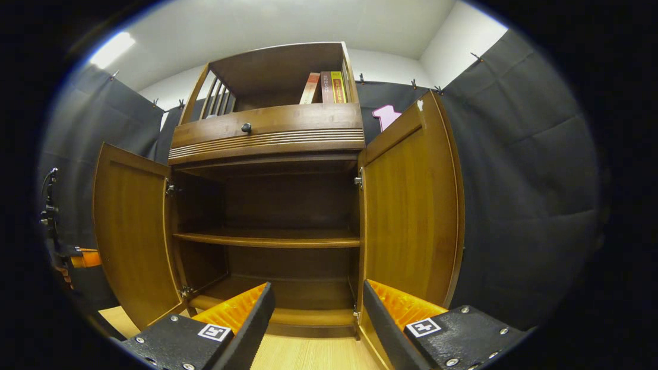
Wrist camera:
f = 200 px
Depth to the point at (179, 120), please.
A) 8.2 inches
B) 17.4 inches
C) 36.8 inches
D) 77.7 inches
-> C
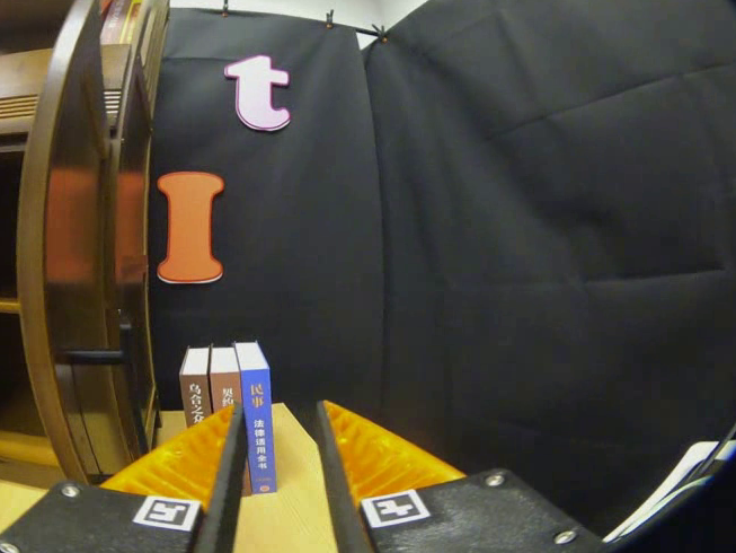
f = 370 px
Depth to the point at (389, 277), please.
A) 20.1 inches
B) 42.0 inches
C) 9.7 inches
-> B
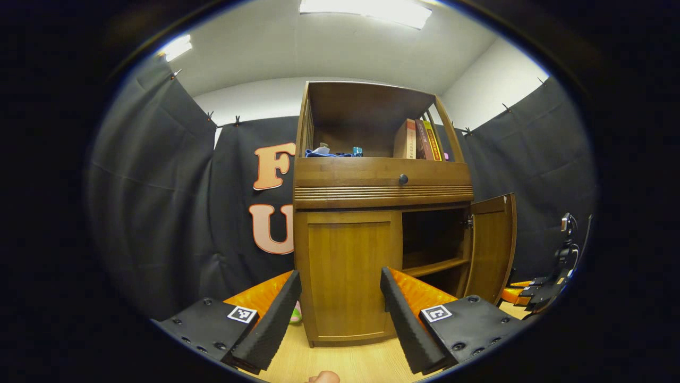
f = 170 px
Depth to the point at (220, 279), please.
A) 16.9 inches
B) 25.9 inches
-> B
